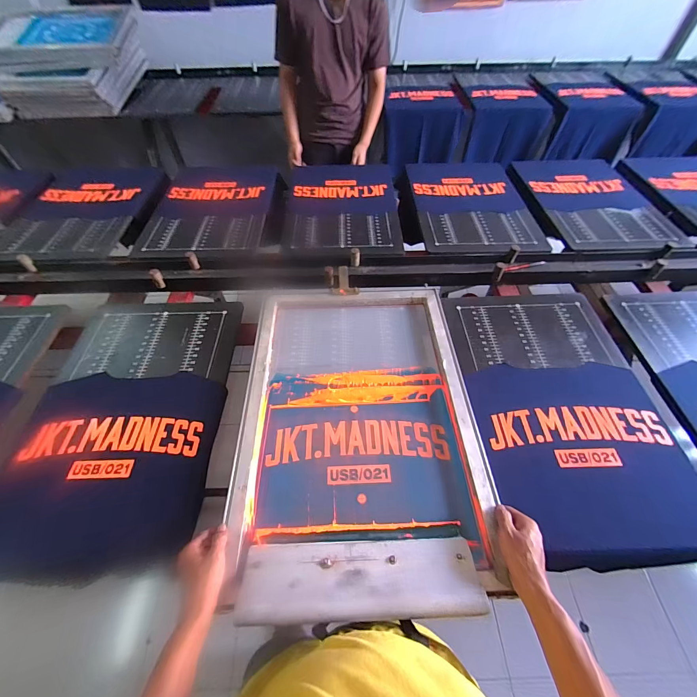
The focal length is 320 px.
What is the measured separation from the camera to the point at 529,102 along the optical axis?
1523 mm

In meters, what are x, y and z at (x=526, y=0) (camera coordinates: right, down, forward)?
(0.935, -1.824, 1.657)

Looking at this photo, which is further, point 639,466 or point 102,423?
point 102,423

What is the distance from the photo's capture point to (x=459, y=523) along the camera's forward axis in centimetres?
52.8

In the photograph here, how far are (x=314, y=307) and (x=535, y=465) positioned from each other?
61.7 centimetres

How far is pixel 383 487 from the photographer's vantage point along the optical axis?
57.6 cm

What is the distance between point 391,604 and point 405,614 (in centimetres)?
2.1

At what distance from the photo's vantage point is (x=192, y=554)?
1.499 ft

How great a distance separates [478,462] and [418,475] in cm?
11.0

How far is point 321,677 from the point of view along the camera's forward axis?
0.31 metres

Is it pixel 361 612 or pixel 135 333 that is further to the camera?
pixel 135 333

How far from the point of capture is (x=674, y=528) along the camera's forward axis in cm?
56.9

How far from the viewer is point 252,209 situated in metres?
1.14

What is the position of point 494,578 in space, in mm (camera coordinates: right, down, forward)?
(216, 342, 469)

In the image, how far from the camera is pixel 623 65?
1796mm

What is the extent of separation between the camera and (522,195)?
3.841ft

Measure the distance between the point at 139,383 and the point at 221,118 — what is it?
167.6 centimetres

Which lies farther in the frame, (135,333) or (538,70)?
(538,70)

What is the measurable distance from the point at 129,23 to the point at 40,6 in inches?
25.38

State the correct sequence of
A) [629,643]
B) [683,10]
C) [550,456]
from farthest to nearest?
[683,10] > [629,643] > [550,456]

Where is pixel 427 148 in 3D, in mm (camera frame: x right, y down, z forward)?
(417, -1059, 1676)

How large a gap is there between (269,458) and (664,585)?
1.41 m

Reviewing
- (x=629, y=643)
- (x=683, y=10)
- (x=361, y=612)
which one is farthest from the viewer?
(x=683, y=10)
